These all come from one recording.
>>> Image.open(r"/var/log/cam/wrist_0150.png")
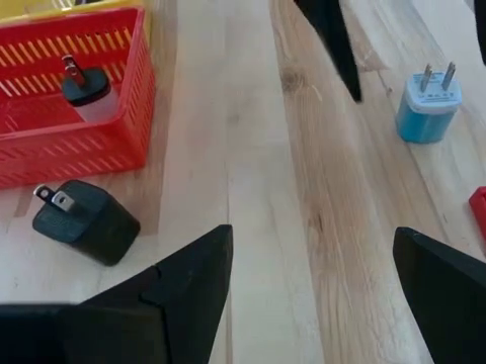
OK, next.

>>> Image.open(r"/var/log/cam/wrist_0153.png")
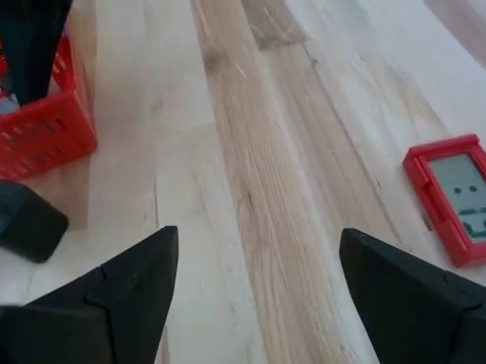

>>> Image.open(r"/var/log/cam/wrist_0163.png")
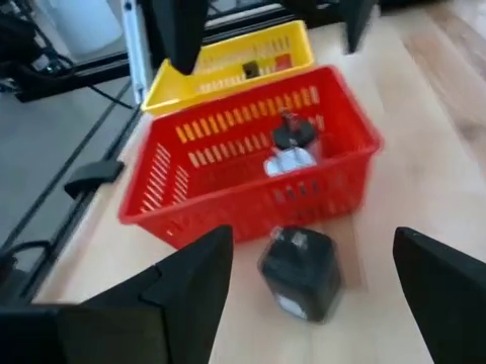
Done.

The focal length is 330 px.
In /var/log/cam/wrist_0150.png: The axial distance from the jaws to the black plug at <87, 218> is 2 inches.
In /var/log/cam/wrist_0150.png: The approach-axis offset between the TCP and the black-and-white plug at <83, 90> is 5 inches.
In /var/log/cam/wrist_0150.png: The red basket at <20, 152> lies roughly 8 inches from the fingertips.
